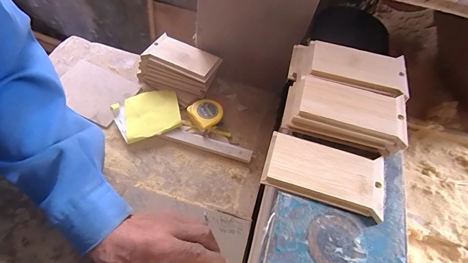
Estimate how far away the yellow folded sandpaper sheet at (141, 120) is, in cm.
49.6
